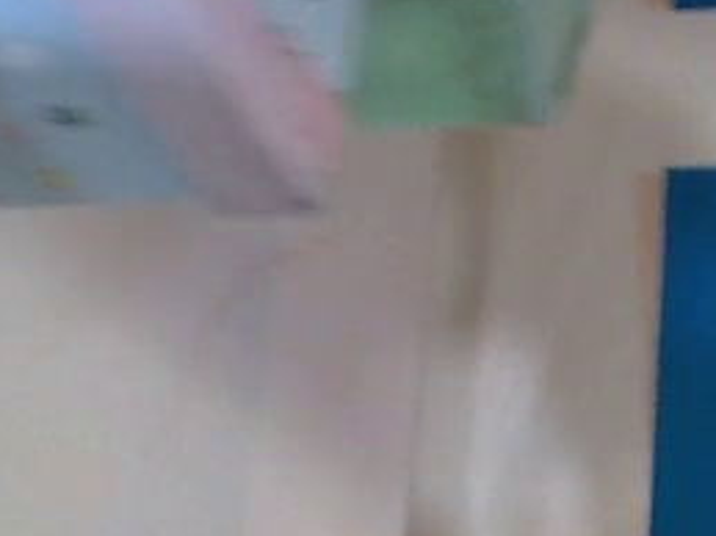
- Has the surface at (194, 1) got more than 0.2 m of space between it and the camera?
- No.
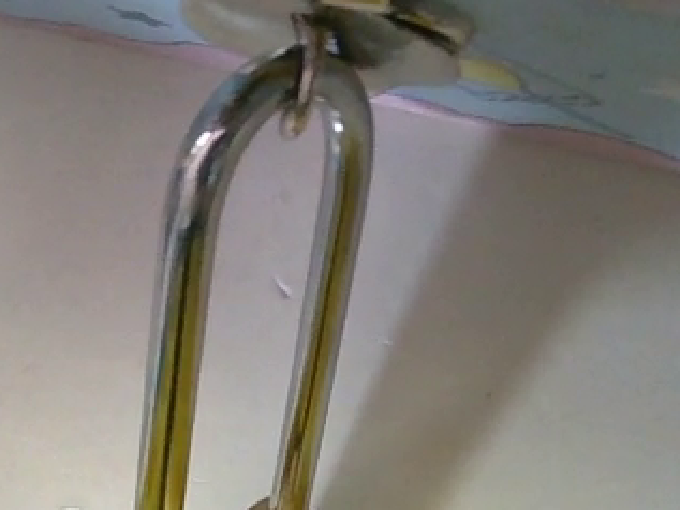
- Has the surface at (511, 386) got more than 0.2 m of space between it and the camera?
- No.
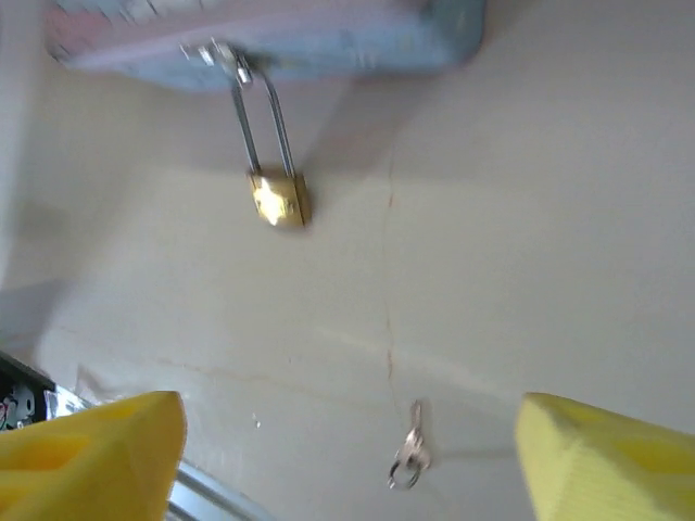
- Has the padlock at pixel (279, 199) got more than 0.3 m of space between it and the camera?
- No.
